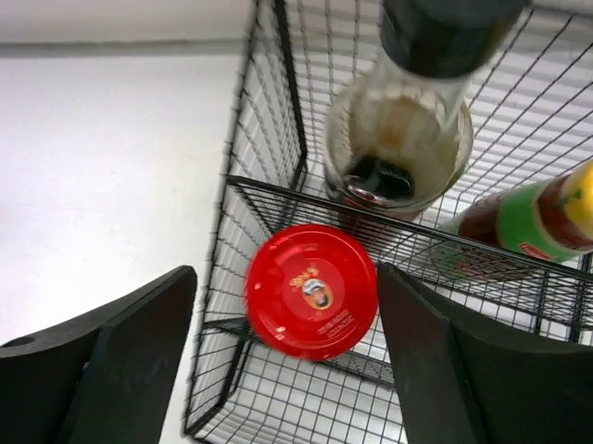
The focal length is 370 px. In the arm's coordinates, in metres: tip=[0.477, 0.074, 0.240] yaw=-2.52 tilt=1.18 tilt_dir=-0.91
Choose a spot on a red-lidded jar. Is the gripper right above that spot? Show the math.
Red-lidded jar: at (310, 291)
Going straight down, the gripper lands at: (294, 282)
Error right in the image ≈ 0.008 m
Error up in the image ≈ -0.004 m
Image right, in the arm's axes = (cos(yaw), sin(yaw)) = (cos(-2.52), sin(-2.52)) = (-0.813, -0.582)
Image up, in the arm's axes = (-sin(yaw), cos(yaw)) = (0.582, -0.813)
Move = error right * image right + error up * image up = 0.008 * (-0.813, -0.582) + (-0.004) * (0.582, -0.813) = (-0.009, -0.001) m
Target = tip + move = (0.477, 0.074) + (-0.009, -0.001) = (0.468, 0.073) m
Distance to move = sqrt((-0.009)^2 + (-0.001)^2) = 0.009 m
Lined up (within 0.02 m)? 0.009 < 0.02, so yes
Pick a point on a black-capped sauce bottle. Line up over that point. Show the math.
Black-capped sauce bottle: at (398, 139)
Going straight down, the gripper lands at: (294, 282)
Error right in the image ≈ 0.046 m
Error up in the image ≈ 0.046 m
Image right, in the arm's axes = (cos(yaw), sin(yaw)) = (cos(-2.52), sin(-2.52)) = (-0.813, -0.582)
Image up, in the arm's axes = (-sin(yaw), cos(yaw)) = (0.582, -0.813)
Move = error right * image right + error up * image up = 0.046 * (-0.813, -0.582) + 0.046 * (0.582, -0.813) = (-0.011, -0.064) m
Target = tip + move = (0.477, 0.074) + (-0.011, -0.064) = (0.466, 0.010) m
Distance to move = sqrt((-0.011)^2 + (-0.064)^2) = 0.065 m
Lined up to begin with (within 0.02 m)? 0.065 >= 0.02, so no
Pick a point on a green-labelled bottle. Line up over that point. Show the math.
Green-labelled bottle: at (528, 222)
Going straight down, the gripper lands at: (294, 282)
Error right in the image ≈ 0.109 m
Error up in the image ≈ 0.023 m
Image right, in the arm's axes = (cos(yaw), sin(yaw)) = (cos(-2.52), sin(-2.52)) = (-0.813, -0.582)
Image up, in the arm's axes = (-sin(yaw), cos(yaw)) = (0.582, -0.813)
Move = error right * image right + error up * image up = 0.109 * (-0.813, -0.582) + 0.023 * (0.582, -0.813) = (-0.075, -0.082) m
Target = tip + move = (0.477, 0.074) + (-0.075, -0.082) = (0.402, -0.008) m
Distance to move = sqrt((-0.075)^2 + (-0.082)^2) = 0.111 m
Lined up to begin with (within 0.02 m)? 0.111 >= 0.02, so no
